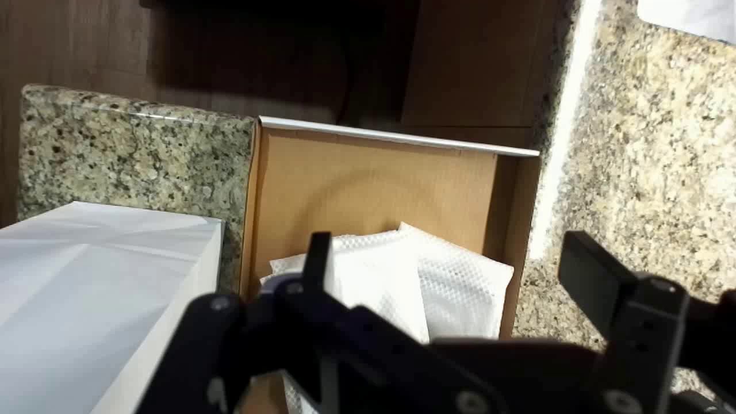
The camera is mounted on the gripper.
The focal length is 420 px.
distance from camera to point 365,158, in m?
0.491 metres
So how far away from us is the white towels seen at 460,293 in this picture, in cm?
48.3 centimetres
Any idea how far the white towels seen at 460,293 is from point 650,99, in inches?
14.4 inches
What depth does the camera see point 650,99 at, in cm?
55.6 centimetres
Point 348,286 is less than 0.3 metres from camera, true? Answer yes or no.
no
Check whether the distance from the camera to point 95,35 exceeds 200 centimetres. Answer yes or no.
no
